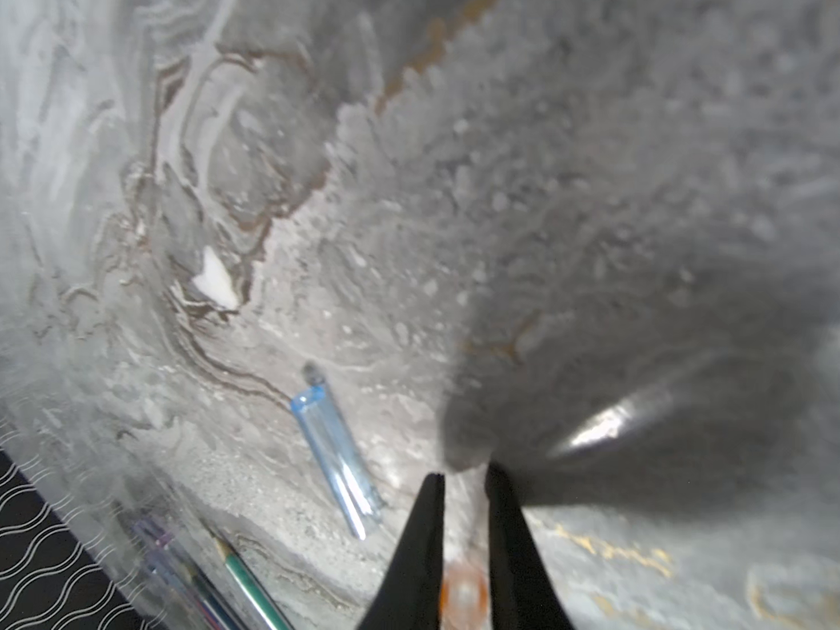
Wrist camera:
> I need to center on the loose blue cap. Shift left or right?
left
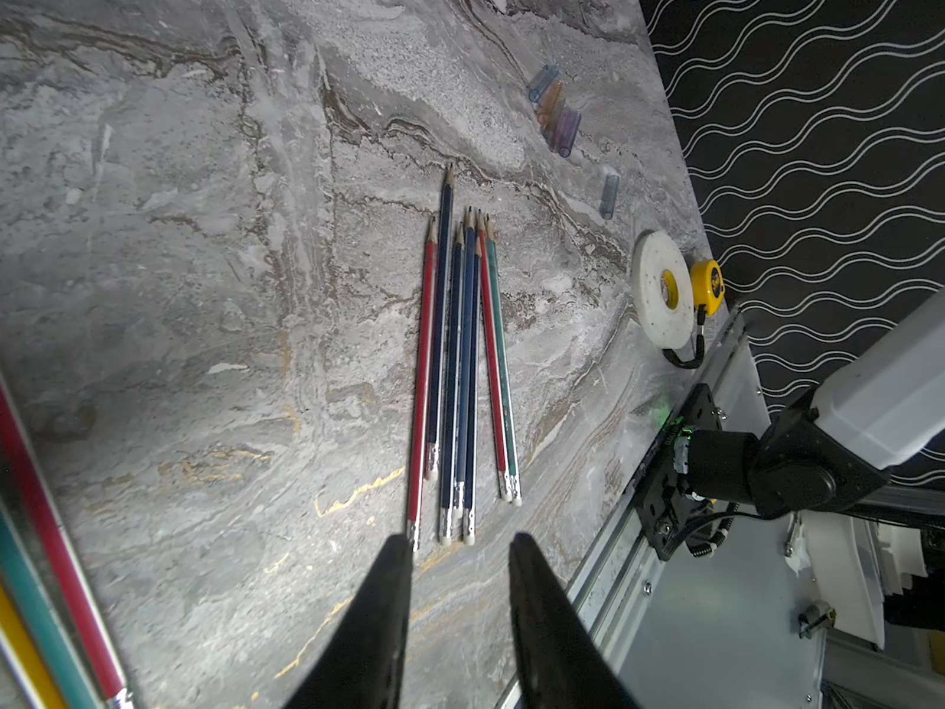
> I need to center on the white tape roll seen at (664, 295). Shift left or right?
right
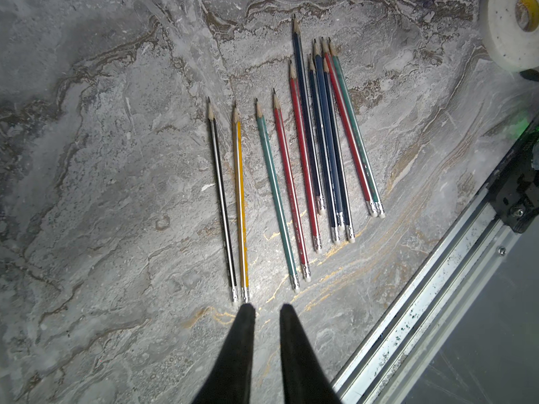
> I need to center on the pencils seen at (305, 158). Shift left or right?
right
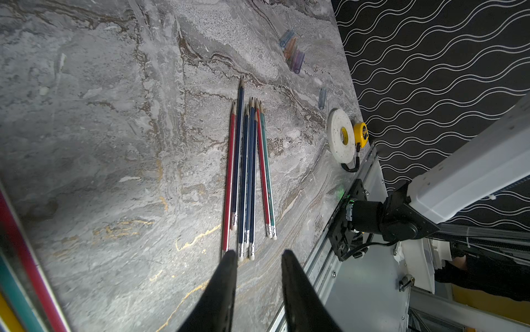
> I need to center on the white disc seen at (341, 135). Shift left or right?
right
